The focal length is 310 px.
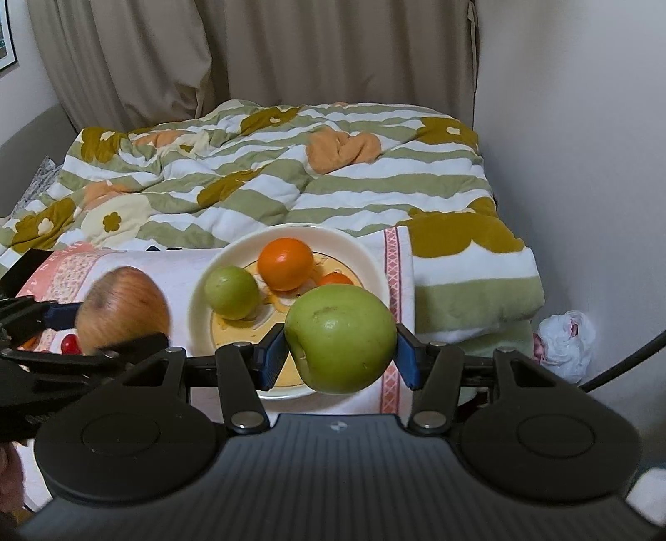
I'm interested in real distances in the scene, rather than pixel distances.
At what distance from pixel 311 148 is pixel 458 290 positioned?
1.891ft

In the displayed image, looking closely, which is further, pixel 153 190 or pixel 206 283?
pixel 153 190

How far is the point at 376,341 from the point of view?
11.3 cm

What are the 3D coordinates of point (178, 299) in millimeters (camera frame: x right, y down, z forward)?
(-188, 51, 333)

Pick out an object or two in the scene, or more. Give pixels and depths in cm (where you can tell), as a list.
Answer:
- cherry tomato [70,343]
- small green fruit [232,292]: 27.4 cm
- green apple [339,339]: 11.0 cm
- striped floral duvet [270,175]: 75.0 cm

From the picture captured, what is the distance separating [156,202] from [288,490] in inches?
36.05

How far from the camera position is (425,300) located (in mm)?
455

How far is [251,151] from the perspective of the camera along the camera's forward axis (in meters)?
0.920

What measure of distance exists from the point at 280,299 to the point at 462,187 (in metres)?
0.570

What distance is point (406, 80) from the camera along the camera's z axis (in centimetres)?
120.1

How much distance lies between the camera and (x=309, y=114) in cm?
106.8

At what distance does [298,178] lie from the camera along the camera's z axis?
77.8 cm

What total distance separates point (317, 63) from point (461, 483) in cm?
142.5

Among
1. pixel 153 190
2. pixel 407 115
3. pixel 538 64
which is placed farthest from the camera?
pixel 407 115

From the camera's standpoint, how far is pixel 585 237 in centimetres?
50.5

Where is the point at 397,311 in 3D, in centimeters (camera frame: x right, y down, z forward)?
(5.8, 5.3, 29.3)

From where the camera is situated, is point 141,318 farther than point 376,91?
No

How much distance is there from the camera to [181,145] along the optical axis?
996 mm
